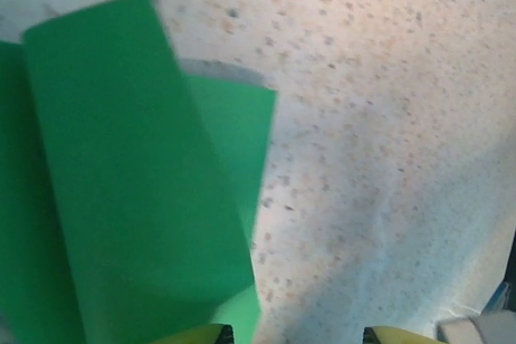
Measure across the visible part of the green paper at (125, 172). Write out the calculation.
Actual span: about 3.0 cm
Opposite edges: (55, 190), (213, 150)
Span in the image = sqrt((213 - 55)^2 + (190 - 150)^2) = 163 px
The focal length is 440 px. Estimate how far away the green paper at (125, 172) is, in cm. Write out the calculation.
Depth = focal length * actual span / span in the image = 440 * 3.0 / 163 = 8.1 cm
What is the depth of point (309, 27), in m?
0.13
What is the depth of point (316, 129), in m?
0.14
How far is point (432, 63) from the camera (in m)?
0.21
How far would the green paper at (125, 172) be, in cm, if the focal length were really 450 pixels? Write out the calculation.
Depth = focal length * actual span / span in the image = 450 * 3.0 / 163 = 8.3 cm
